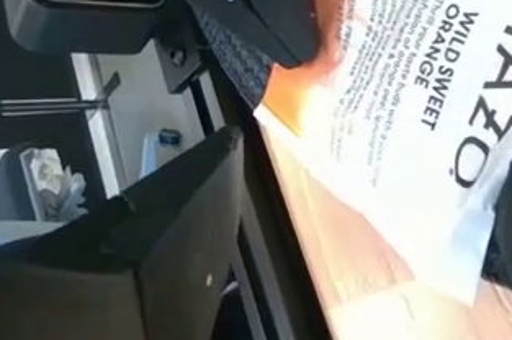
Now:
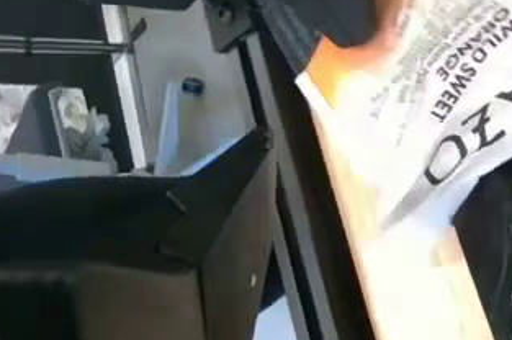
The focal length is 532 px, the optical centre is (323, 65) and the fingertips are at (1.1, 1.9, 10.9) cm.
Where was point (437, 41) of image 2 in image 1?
[384, 46]
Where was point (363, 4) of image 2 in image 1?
[306, 23]
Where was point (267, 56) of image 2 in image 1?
[218, 91]
